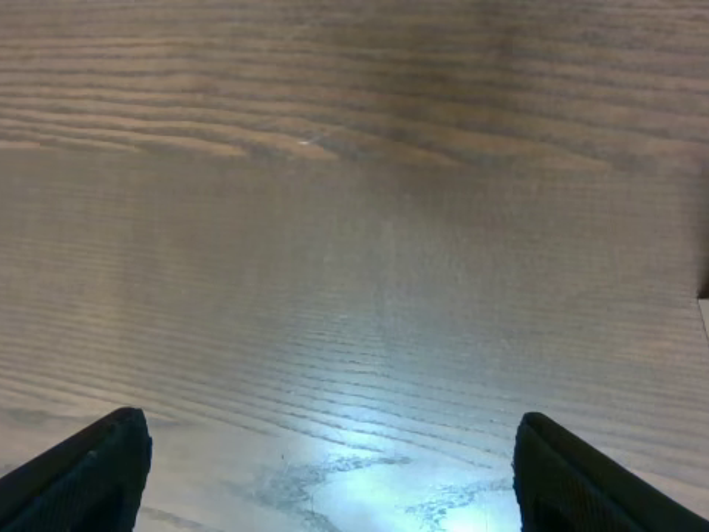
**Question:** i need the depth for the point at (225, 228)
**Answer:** 318 millimeters

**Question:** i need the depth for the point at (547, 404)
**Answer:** 288 millimeters

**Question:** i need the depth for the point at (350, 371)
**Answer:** 304 millimeters

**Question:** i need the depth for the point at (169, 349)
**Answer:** 321 millimeters

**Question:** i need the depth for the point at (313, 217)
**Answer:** 310 millimeters

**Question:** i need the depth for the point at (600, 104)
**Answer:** 288 millimeters

